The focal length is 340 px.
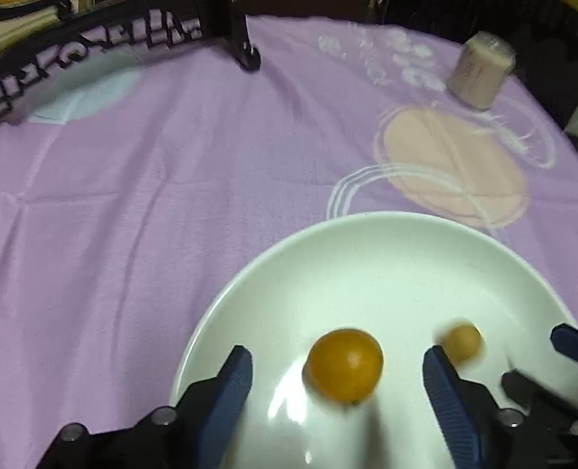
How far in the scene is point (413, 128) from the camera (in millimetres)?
306

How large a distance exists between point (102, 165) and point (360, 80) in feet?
0.917

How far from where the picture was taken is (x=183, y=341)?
17.4cm

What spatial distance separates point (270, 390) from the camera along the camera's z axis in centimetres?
15.7

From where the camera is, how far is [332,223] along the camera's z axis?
0.609 feet

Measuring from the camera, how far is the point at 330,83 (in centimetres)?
33.7

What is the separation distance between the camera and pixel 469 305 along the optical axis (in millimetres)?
192

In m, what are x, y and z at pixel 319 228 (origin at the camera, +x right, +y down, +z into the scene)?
(0.017, -0.004, 0.183)

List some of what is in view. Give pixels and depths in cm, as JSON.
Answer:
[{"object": "beige cup", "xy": [482, 72], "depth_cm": 31.4}, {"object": "small fruit", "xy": [463, 341], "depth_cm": 16.2}, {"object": "white plate", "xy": [391, 223], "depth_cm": 19.4}, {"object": "orange", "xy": [345, 364], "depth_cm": 14.0}]

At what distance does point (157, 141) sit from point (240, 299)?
171mm

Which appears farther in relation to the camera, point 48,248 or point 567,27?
point 567,27

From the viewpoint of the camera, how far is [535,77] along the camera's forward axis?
102.5 centimetres

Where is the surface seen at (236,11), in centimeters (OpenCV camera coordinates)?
(-6.6, -24.5, 31.1)

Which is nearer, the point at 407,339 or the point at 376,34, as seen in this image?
the point at 407,339

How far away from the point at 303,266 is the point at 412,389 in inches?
3.65

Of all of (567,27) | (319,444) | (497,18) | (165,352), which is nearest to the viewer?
(319,444)

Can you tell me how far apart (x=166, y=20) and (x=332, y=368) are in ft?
1.246

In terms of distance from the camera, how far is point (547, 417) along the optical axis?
0.310 ft
